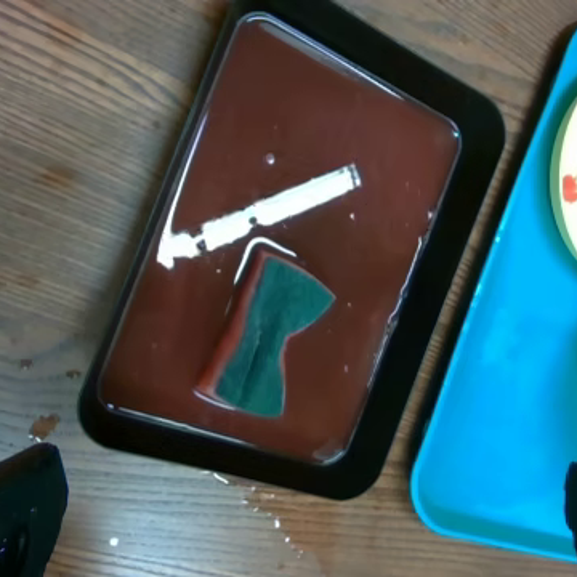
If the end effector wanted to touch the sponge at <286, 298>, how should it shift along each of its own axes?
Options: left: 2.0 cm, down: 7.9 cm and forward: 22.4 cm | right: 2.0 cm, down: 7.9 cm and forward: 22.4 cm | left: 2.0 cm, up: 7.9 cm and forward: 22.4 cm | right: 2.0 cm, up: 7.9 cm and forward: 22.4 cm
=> left: 2.0 cm, down: 7.9 cm and forward: 22.4 cm
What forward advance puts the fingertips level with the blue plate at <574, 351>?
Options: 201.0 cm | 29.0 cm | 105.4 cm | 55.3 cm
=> 29.0 cm
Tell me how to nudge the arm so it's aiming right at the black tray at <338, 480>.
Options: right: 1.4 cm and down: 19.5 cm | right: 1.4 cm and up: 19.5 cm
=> right: 1.4 cm and down: 19.5 cm
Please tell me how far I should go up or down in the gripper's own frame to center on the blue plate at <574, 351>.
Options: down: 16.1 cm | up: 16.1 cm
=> down: 16.1 cm
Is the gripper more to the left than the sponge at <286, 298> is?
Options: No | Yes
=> No
